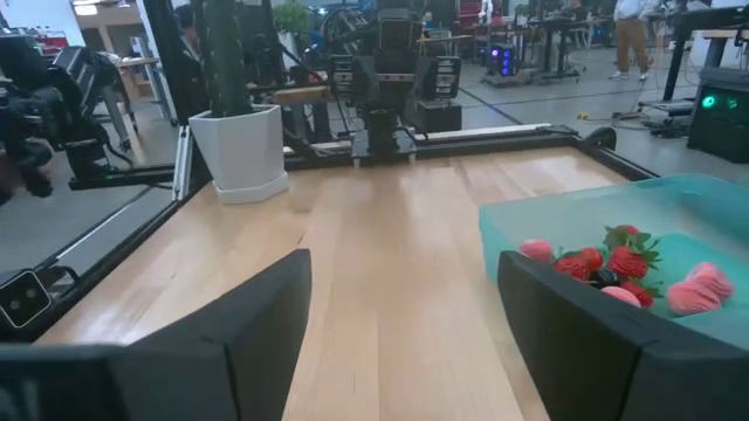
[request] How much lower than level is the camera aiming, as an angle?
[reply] 25 degrees
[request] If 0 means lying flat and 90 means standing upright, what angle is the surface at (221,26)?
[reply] 87 degrees
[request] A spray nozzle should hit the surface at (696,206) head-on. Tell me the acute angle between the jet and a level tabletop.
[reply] 6 degrees
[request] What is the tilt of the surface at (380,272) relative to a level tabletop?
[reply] 0 degrees
